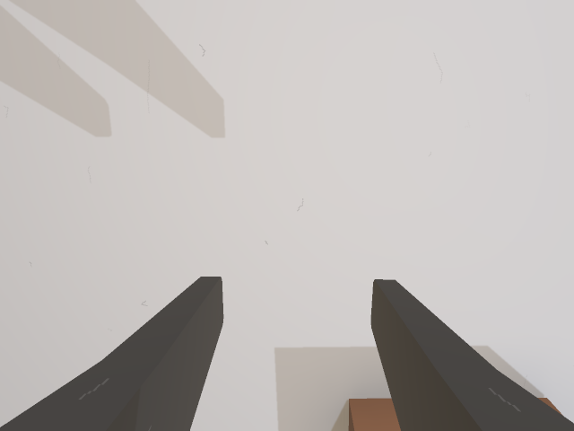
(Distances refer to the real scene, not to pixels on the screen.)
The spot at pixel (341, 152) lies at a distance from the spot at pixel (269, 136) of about 0.04m.
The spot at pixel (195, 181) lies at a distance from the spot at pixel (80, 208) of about 0.06m.
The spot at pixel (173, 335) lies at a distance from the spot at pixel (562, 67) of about 0.20m.
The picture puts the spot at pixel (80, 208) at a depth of 0.19m.
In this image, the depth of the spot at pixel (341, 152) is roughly 0.18m.
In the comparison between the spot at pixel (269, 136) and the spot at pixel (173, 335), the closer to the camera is the spot at pixel (173, 335).
